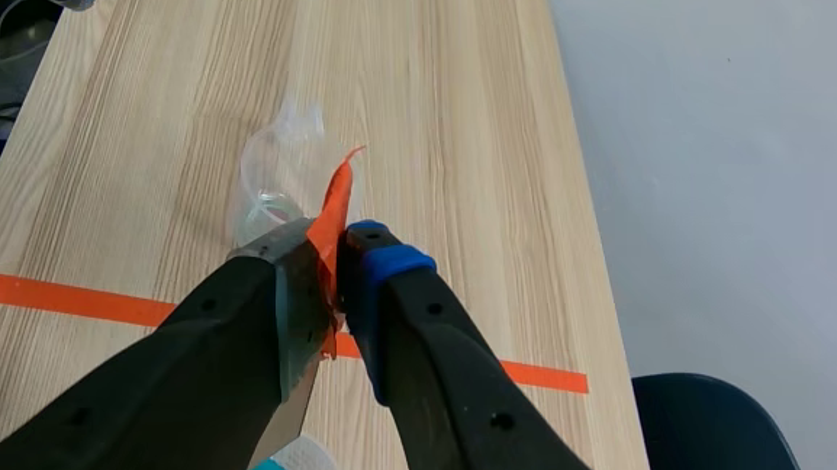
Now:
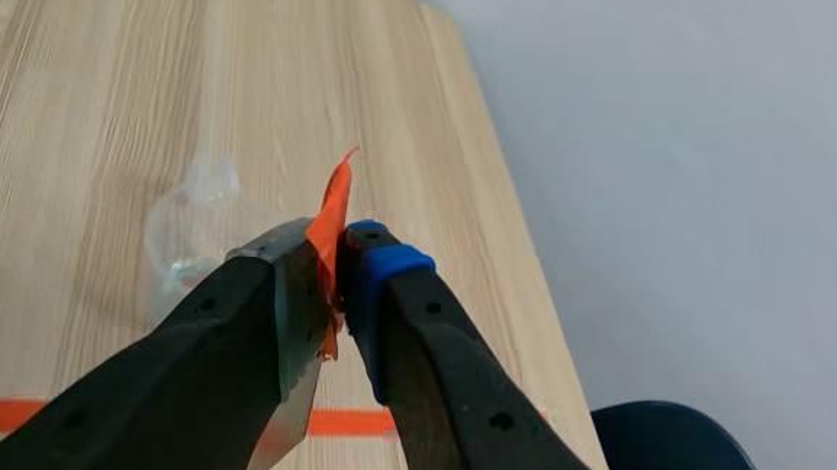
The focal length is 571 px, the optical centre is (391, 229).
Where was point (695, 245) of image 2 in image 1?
[767, 232]
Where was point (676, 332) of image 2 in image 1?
[736, 319]
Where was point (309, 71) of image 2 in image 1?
[394, 27]
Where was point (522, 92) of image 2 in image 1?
[604, 61]
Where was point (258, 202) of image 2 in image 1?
[338, 147]
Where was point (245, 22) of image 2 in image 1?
out of view
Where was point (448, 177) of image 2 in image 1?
[519, 140]
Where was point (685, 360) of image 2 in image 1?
[742, 348]
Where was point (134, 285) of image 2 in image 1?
[224, 210]
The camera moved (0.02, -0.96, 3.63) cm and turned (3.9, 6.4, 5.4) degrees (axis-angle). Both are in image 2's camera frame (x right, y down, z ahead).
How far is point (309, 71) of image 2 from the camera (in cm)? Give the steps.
In image 1: (394, 27)
Lens distortion: small
Corrected for the turn = (394, 27) rotated by (-3.9, -6.4, -5.4) degrees = (314, 72)
Disparity in x = 314 - 309 = 5 px, too small to triangulate
Depth ≈ 66.2 cm
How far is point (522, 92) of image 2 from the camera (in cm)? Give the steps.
In image 1: (604, 61)
Lens distortion: small
Corrected for the turn = (604, 61) rotated by (-3.9, -6.4, -5.4) degrees = (517, 92)
Disparity in x = 517 - 522 = -5 px, too small to triangulate
Depth ≈ 93.8 cm
